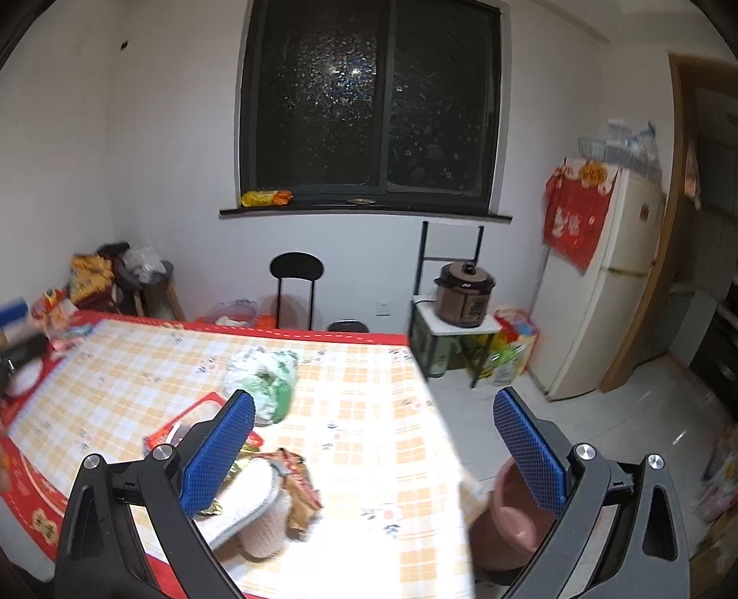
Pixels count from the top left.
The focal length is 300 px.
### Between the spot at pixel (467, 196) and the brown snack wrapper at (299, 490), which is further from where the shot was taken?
spot at pixel (467, 196)

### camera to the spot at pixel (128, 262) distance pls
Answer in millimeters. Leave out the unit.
1092

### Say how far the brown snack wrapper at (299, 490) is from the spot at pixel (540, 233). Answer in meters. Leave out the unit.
1.856

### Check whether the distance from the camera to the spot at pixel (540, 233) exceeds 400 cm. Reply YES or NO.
NO

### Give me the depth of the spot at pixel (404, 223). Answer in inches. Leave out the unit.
58.8

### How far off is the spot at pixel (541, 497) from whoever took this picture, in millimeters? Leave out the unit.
63

